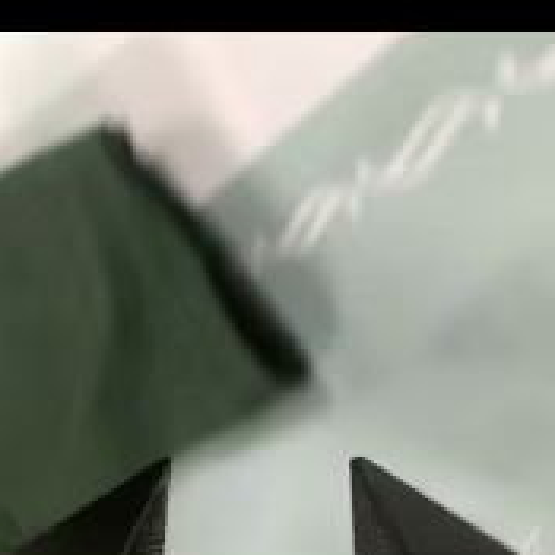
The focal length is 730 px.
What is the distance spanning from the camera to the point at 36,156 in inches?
9.36

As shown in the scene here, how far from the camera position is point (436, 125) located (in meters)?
0.160

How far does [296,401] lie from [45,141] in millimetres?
117

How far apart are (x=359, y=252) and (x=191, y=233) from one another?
57 millimetres

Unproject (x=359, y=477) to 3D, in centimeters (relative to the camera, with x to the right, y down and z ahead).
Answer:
(2.1, 5.0, 18.0)

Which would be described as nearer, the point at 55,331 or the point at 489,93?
the point at 489,93

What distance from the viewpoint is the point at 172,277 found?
22.0 centimetres

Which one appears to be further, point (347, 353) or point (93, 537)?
point (347, 353)

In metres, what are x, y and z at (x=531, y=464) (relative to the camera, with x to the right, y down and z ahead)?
(0.060, 0.044, 0.171)

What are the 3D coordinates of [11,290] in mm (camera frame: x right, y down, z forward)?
(-96, 5, 259)

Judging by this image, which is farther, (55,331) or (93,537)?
(55,331)

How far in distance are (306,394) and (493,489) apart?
0.057 meters

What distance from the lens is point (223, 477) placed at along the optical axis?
24.2 cm

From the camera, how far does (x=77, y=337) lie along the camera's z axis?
252 millimetres

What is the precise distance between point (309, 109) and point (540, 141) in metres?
0.054

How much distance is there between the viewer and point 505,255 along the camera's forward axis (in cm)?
15.8

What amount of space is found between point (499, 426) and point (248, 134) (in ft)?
0.312

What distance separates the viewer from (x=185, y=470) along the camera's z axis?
253 mm

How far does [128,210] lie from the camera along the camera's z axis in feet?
0.724

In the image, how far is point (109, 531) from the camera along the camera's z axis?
138 mm

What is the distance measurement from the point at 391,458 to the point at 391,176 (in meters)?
0.076
